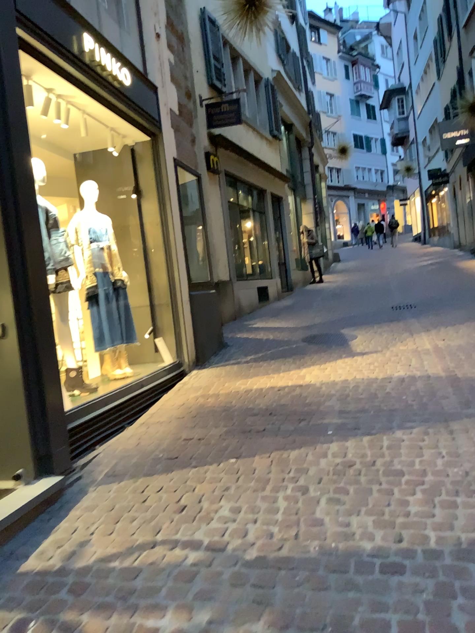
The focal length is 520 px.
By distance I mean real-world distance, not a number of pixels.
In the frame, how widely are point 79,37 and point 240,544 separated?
376 cm

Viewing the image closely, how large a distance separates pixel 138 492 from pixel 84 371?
1597 mm

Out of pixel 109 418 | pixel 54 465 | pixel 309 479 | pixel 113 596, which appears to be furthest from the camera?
pixel 109 418

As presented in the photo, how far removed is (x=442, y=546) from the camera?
2.12 meters

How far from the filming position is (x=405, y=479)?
107 inches

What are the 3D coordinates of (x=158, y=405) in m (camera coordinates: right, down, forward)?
(-0.66, 0.81, 4.45)

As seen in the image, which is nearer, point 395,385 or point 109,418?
point 109,418

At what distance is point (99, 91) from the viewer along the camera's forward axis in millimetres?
4523

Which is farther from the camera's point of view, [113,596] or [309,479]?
[309,479]

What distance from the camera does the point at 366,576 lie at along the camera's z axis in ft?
6.49

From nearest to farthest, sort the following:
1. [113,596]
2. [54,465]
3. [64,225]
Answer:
[113,596] → [54,465] → [64,225]

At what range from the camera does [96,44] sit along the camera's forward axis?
172 inches

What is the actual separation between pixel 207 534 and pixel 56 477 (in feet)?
3.79

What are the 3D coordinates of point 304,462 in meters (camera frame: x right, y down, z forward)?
(0.40, 0.90, 3.08)

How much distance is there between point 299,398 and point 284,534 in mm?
2001

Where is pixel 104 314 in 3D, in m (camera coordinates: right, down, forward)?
(-1.25, 0.04, 4.97)

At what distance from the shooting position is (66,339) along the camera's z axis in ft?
12.3

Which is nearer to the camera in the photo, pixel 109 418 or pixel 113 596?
pixel 113 596

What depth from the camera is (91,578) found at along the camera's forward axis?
7.07 ft

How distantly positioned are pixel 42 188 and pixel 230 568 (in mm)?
3045

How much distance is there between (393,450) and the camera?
122 inches

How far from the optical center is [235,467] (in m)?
3.12

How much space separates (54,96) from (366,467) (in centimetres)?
359
